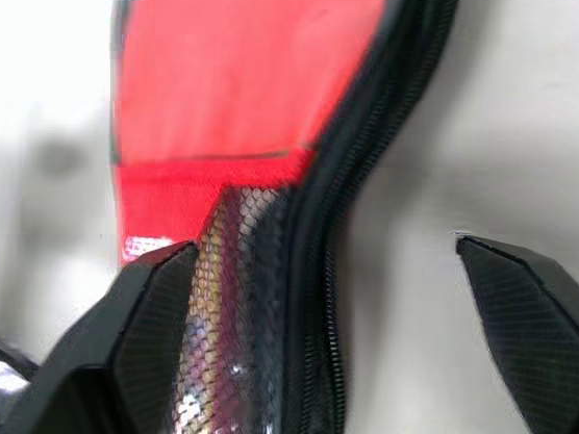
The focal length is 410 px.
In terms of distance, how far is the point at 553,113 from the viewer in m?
0.111

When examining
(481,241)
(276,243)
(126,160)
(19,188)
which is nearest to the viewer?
(481,241)

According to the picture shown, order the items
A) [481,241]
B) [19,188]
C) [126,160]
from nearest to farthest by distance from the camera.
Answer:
[481,241]
[126,160]
[19,188]

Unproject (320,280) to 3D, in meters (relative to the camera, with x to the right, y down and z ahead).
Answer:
(0.010, 0.021, 0.134)

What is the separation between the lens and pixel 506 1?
119 mm

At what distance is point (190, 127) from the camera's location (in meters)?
0.170

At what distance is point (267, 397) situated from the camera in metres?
0.133

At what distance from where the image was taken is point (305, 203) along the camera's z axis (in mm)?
129

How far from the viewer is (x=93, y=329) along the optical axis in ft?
0.207

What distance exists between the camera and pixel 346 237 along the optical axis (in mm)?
139

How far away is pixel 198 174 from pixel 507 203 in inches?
4.18

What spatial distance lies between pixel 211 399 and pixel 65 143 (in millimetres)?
202

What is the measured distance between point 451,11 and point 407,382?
11.4 cm

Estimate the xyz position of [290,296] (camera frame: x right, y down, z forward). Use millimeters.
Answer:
(0, 25, 131)

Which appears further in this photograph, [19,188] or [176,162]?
[19,188]

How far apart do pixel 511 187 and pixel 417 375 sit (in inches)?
2.43

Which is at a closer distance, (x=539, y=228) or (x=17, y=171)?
(x=539, y=228)

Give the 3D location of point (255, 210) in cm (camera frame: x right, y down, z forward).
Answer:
(-1.1, -0.2, 13.7)

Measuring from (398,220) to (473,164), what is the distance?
27 mm

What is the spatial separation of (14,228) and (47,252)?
0.171ft

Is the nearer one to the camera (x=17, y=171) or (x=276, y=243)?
(x=276, y=243)

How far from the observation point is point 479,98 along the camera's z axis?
0.121m

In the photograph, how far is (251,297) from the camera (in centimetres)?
13.8
